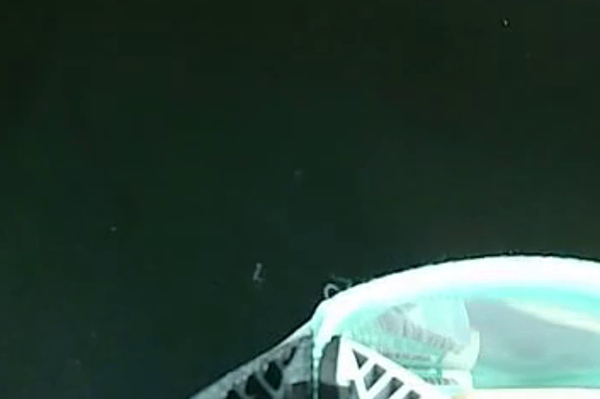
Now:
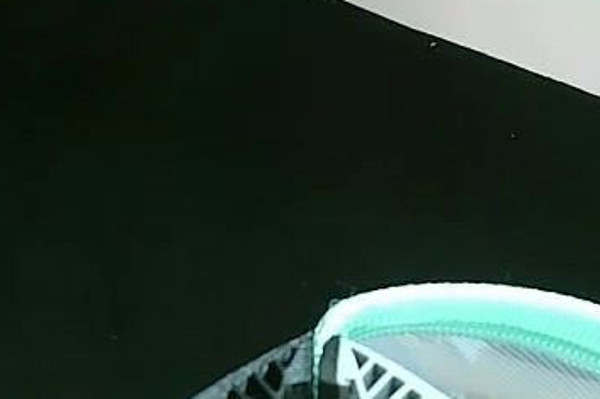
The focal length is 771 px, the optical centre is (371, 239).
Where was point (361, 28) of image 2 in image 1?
out of view
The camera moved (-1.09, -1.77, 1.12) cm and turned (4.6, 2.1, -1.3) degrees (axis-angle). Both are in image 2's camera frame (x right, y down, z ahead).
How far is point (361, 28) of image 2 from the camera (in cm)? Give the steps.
Same point in image 1: out of view, so can't triangulate
Depth ≈ 28.0 cm
